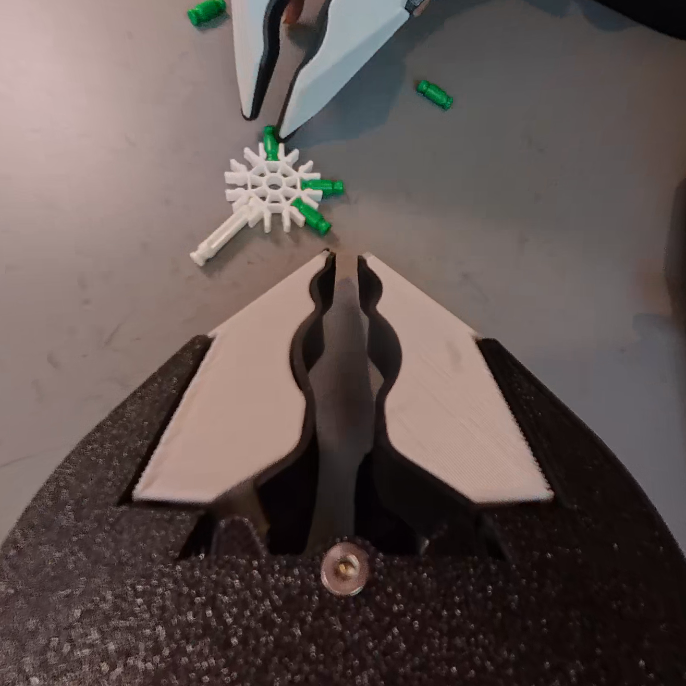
Am I right that the surface at <291, 460> is closer to the camera than the surface at <615, 391>, or not?
Options: Yes | No
=> Yes
What's the depth to the surface at <143, 14>?
Options: 652 millimetres | 172 millimetres | 335 millimetres | 1269 millimetres
=> 172 millimetres
What is the true 3D distance from the surface at <108, 96> to the surface at <334, 625>?
Options: 109 millimetres | 196 millimetres | 61 millimetres
=> 196 millimetres
How far is the surface at <615, 391> located from the surface at <291, 460>?
Options: 161 millimetres | 74 millimetres
=> 161 millimetres
Which has the larger depth value, the surface at <334, 625> or the surface at <108, 96>?
Options: the surface at <108, 96> | the surface at <334, 625>
=> the surface at <108, 96>
